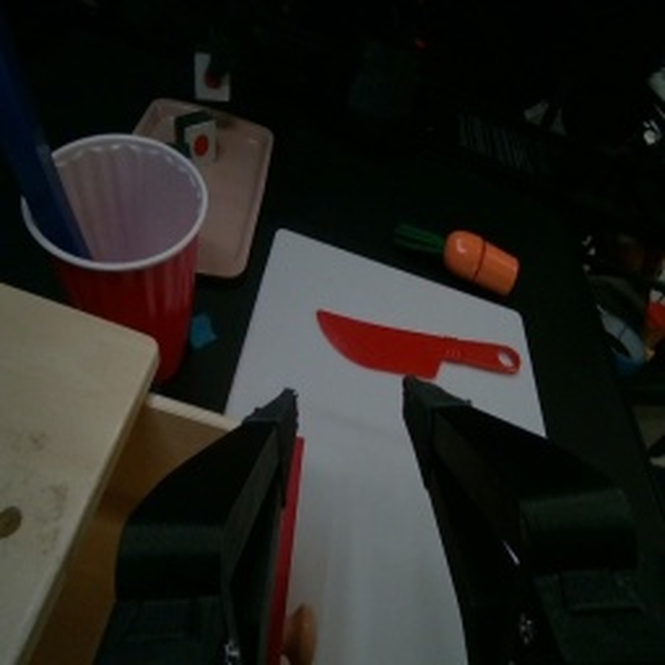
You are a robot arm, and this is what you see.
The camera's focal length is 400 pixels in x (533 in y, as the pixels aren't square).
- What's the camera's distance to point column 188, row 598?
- 6.9 cm
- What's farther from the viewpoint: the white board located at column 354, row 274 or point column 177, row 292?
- the white board located at column 354, row 274
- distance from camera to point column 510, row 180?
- 49.9 cm
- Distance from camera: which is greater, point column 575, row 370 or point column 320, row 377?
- point column 575, row 370
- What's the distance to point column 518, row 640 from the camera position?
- 7.6 cm
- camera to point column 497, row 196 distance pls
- 48.2 cm
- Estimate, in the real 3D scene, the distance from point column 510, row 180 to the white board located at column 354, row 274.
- 27.4 cm
